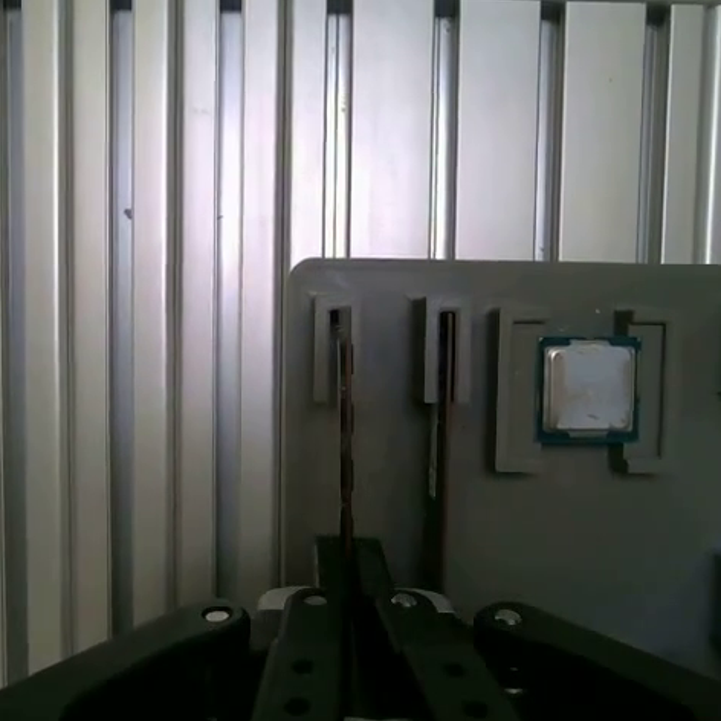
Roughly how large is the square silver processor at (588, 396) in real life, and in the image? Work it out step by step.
Actual size ≈ 3.3 cm
Edges: (587, 436), (590, 339)
Size in the image = √((590 − 587)² + (436 − 339)²) = 97 px
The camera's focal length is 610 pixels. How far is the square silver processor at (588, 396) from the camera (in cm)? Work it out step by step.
Distance from the camera = focal length × actual size / size in the image = 610 × 3.3 / 97 = 20.8 cm
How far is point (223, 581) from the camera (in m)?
0.23
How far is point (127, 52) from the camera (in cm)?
21.8
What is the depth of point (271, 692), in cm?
8.2
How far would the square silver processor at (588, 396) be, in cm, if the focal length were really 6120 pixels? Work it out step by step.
Distance from the camera = focal length × actual size / size in the image = 6120 × 3.3 / 97 = 208.2 cm
